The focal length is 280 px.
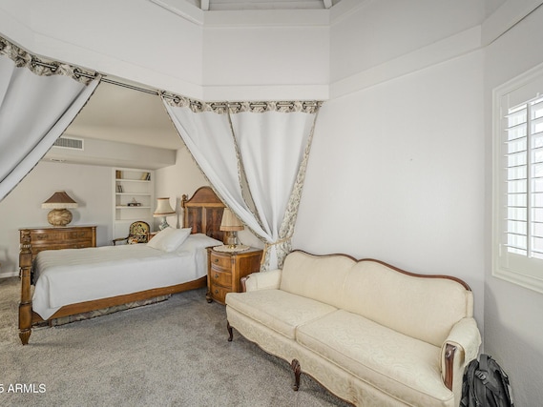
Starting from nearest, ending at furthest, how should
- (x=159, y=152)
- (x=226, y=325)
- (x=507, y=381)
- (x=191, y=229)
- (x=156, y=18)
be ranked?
(x=507, y=381) → (x=156, y=18) → (x=226, y=325) → (x=191, y=229) → (x=159, y=152)

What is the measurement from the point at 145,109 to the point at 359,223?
109 inches

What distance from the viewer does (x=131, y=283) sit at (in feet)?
10.9

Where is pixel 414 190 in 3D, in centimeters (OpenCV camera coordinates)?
(112, -10, 215)

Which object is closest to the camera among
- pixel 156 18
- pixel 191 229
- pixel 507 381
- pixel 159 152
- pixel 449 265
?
pixel 507 381

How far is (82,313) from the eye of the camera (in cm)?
316

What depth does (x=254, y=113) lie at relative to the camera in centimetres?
284

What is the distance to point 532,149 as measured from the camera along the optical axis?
143cm

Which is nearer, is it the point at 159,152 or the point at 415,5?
the point at 415,5

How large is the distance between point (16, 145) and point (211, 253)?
2.20m

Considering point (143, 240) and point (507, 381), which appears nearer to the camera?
point (507, 381)

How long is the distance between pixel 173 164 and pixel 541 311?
580 centimetres

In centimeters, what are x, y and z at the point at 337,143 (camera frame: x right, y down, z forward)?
(66, -60, 276)

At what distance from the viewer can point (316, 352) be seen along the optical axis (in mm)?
1828

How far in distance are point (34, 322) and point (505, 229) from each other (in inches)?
158

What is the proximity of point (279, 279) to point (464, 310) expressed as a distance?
1.66 meters

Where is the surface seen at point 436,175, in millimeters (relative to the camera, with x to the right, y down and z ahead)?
(1227, -205, 2028)

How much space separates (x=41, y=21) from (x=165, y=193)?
14.4ft

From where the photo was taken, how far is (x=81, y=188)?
5849mm

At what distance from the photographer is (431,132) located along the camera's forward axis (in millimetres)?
2052

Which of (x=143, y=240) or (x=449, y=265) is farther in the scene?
(x=143, y=240)

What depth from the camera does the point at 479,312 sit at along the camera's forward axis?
182 centimetres

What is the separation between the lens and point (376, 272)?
2.18 m
